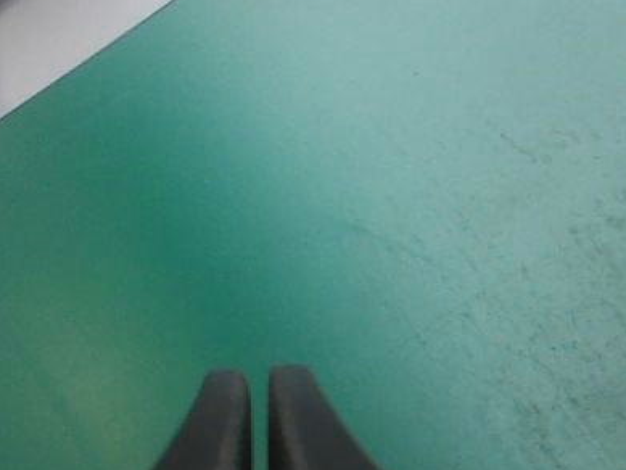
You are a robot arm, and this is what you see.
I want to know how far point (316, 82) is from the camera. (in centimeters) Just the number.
53.3
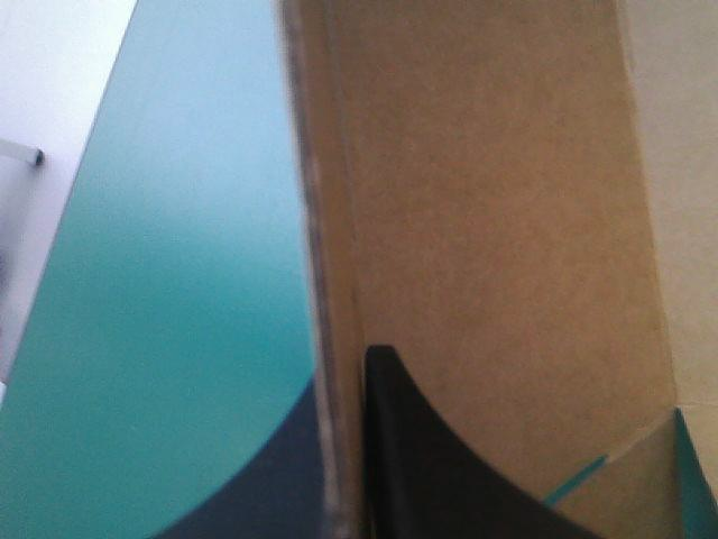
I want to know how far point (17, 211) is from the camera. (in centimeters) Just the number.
167.5
